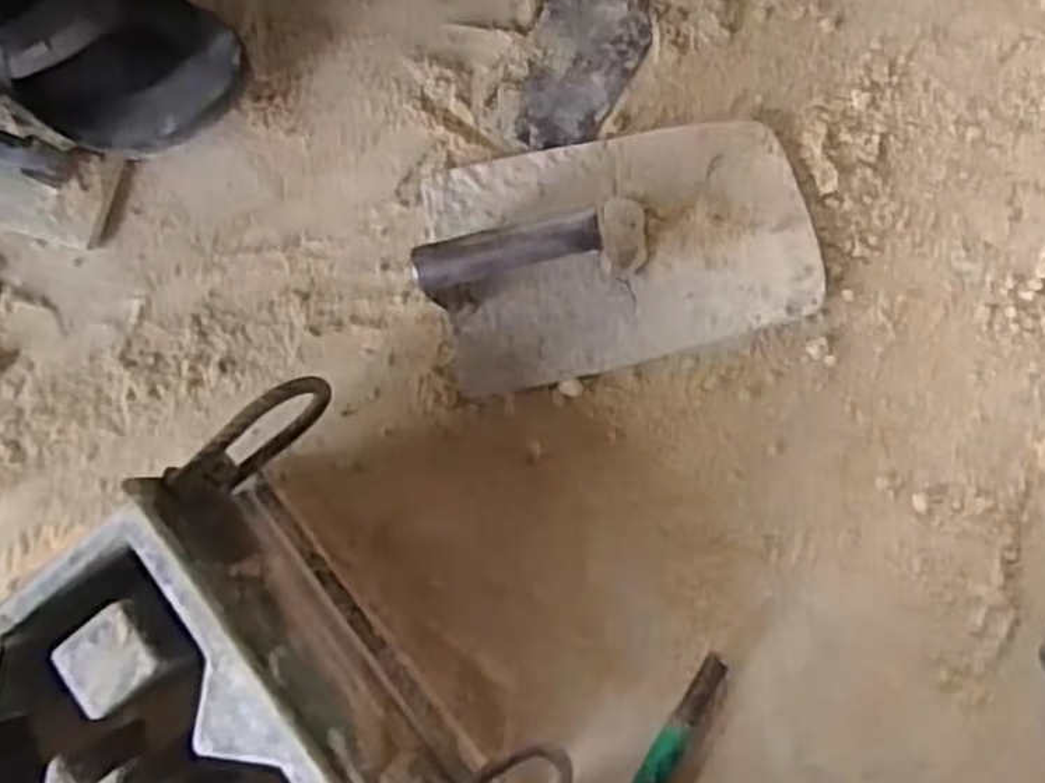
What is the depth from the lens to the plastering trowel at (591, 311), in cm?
55.3
